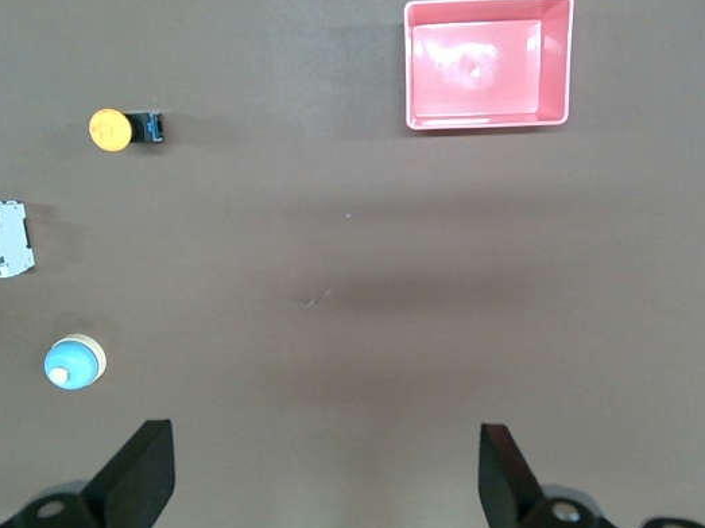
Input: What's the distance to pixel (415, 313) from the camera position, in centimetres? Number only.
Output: 58.9
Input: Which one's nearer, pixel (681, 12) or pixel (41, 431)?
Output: pixel (681, 12)
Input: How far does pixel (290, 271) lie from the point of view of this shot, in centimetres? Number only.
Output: 58.7
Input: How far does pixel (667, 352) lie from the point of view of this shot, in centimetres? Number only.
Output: 57.8
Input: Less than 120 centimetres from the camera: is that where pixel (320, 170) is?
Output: yep
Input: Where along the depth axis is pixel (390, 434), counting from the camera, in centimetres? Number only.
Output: 63.2
